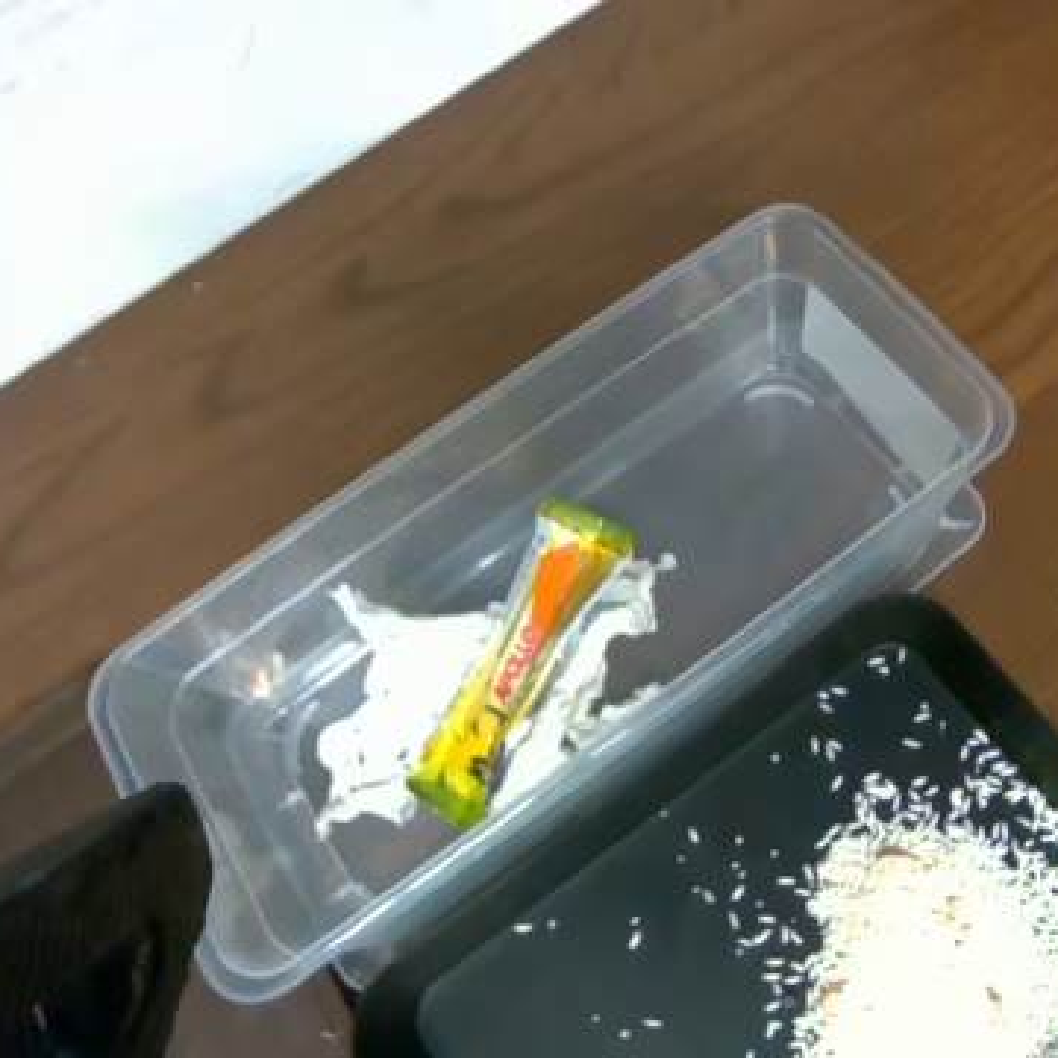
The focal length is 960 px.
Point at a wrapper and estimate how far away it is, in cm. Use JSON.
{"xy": [515, 662], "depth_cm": 38.8}
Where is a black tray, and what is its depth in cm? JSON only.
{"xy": [703, 853], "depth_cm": 37.8}
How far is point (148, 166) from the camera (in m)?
0.479
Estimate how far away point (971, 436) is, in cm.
34.3
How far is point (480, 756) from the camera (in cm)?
37.3
